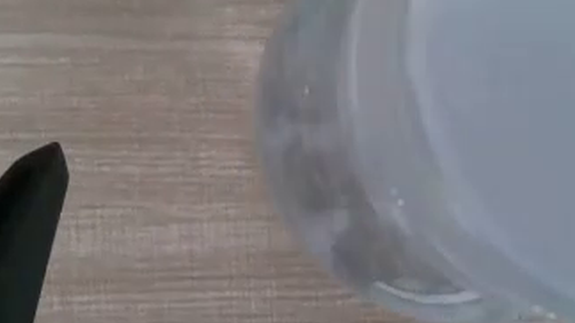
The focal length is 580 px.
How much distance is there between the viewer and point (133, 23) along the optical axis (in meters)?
0.233

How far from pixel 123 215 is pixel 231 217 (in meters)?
0.044

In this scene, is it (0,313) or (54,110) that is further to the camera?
(54,110)

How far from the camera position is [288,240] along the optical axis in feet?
0.772

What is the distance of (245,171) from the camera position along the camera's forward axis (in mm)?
235

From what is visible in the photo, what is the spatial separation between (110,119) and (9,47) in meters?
0.051

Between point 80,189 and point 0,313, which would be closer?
point 0,313

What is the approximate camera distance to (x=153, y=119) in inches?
9.15

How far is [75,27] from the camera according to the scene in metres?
0.231

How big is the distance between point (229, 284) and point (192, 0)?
116 mm

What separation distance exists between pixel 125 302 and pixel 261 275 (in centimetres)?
5.7

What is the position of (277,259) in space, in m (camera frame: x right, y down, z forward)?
(-0.004, 0.040, 0.235)

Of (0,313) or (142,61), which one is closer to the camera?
(0,313)

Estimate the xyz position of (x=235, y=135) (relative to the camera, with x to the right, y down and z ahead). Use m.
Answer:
(-0.022, -0.010, 0.235)

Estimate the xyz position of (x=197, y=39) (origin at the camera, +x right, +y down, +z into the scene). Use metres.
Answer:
(-0.036, -0.049, 0.234)

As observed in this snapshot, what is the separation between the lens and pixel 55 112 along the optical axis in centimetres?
23.0

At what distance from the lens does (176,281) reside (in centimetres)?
23.2

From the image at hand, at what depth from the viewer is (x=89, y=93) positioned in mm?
231

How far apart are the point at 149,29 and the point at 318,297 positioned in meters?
0.128

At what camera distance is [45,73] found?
0.230 meters

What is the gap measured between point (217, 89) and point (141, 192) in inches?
2.04
